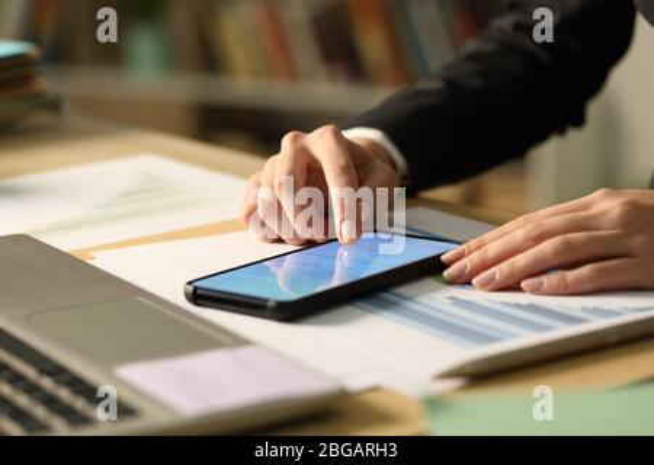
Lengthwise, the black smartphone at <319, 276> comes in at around 142 millimeters.
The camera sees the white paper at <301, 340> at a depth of 890 millimeters.
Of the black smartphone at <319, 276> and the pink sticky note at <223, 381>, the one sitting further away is the black smartphone.
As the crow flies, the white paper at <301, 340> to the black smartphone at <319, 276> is 74 millimeters.
